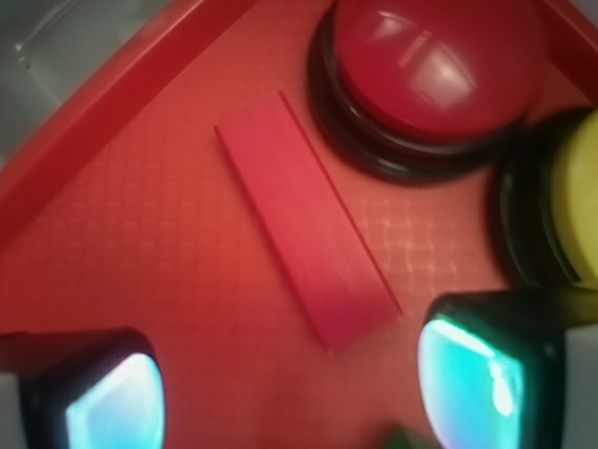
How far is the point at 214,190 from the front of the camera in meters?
0.137

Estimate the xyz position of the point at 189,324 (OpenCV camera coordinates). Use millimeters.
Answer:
(-41, 38, 130)

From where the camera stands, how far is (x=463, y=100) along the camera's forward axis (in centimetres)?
10.4

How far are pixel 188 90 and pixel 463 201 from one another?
0.389ft

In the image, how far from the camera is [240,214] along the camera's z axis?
0.135 meters

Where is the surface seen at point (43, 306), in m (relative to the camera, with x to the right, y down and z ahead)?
(-0.103, 0.033, 0.134)

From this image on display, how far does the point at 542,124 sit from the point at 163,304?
0.155 meters

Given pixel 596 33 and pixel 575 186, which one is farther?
pixel 596 33

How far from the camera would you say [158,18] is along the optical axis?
0.438 ft

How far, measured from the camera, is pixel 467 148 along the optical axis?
114 millimetres

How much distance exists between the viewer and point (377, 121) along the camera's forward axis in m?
0.113

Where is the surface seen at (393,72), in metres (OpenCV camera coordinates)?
(0.029, -0.047, 0.106)

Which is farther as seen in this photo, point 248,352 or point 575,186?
point 248,352

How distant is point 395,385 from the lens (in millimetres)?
123

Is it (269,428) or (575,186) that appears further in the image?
(269,428)

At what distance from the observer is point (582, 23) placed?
12.8 centimetres

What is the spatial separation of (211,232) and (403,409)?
0.096m

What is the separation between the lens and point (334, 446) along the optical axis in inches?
4.74

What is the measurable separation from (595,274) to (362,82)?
0.092m

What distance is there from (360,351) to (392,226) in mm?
47

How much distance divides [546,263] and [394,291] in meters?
0.050
